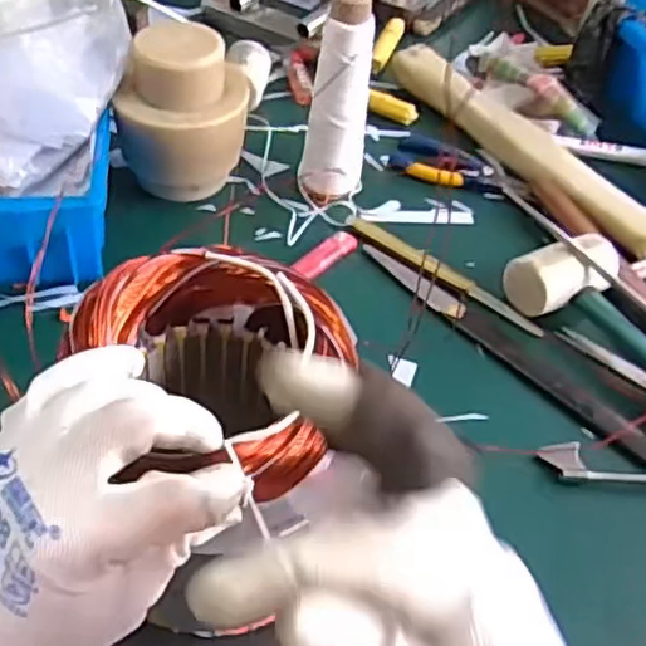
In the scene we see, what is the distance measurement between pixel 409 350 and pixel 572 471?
0.464 ft

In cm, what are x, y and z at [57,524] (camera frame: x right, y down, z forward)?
(-8.7, 6.6, 24.9)

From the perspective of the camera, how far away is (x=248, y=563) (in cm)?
19.7

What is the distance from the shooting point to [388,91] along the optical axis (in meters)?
0.841

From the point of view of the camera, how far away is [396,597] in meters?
0.199

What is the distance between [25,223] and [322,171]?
257 millimetres

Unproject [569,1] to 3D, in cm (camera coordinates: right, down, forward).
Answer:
(28.7, -37.6, 96.7)

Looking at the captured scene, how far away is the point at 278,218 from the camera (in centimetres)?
68.4

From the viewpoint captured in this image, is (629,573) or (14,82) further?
(14,82)

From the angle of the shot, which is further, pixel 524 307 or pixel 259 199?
pixel 259 199

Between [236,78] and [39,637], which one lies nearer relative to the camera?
[39,637]

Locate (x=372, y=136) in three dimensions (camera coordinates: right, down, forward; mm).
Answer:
(46, -181, 782)

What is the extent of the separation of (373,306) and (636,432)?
207 mm

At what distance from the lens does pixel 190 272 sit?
1.204ft

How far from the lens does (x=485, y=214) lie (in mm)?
715

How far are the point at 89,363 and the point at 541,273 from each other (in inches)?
15.38

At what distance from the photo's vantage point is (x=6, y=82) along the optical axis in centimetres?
59.3

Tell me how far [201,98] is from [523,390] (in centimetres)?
33.5

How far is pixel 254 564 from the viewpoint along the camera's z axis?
197 millimetres

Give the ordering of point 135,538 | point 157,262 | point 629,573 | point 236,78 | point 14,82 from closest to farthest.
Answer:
point 135,538 < point 157,262 < point 629,573 < point 14,82 < point 236,78

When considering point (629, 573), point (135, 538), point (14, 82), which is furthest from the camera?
point (14, 82)

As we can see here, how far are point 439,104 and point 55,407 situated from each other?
63.1cm

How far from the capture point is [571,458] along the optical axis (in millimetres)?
532
